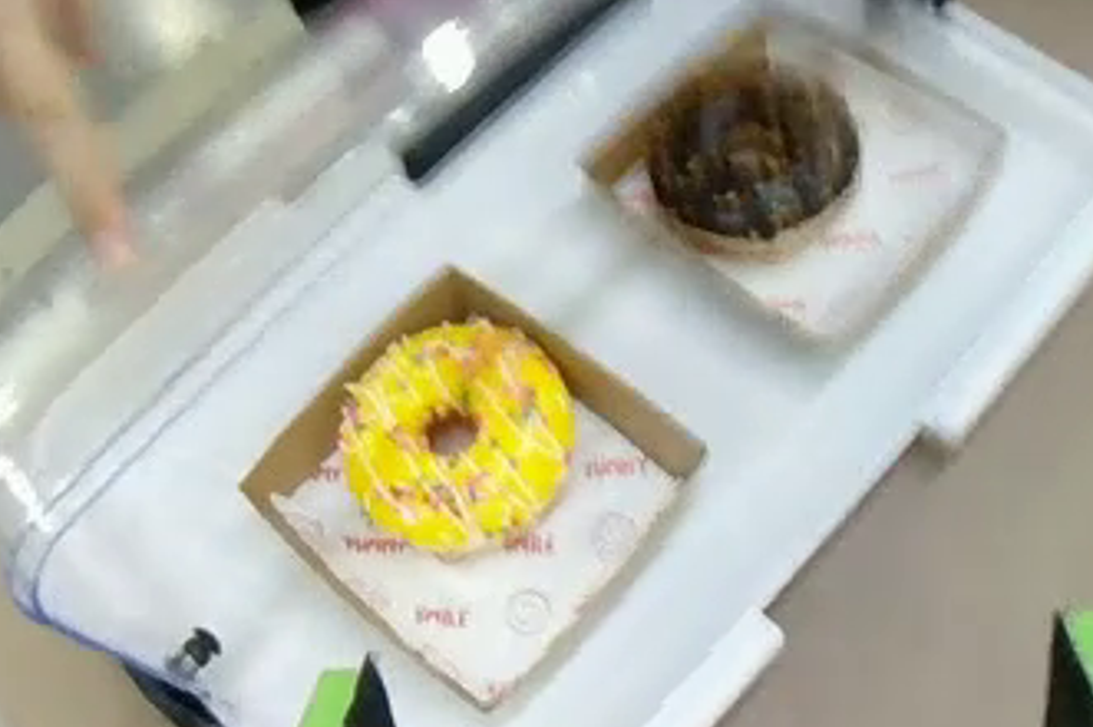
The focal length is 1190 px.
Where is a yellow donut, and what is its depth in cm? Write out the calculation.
Pixel: (457, 421)
Endpoints: (352, 488), (564, 381)
Apparent size = sqrt((564 - 352)^2 + (488 - 381)^2) = 237 px
Physical size: about 9.4 cm
Depth = focal length * physical size / apparent size = 1190 * 9.4 / 237 = 47.2 cm
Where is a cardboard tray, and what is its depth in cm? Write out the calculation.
Pixel: (483, 619)
Endpoints: (342, 368), (610, 593)
Apparent size = sqrt((610 - 342)^2 + (593 - 368)^2) = 350 px
Physical size: about 14.3 cm
Depth = focal length * physical size / apparent size = 1190 * 14.3 / 350 = 48.6 cm
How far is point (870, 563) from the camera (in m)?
0.456
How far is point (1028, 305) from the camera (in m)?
0.473
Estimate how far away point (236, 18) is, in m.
1.920
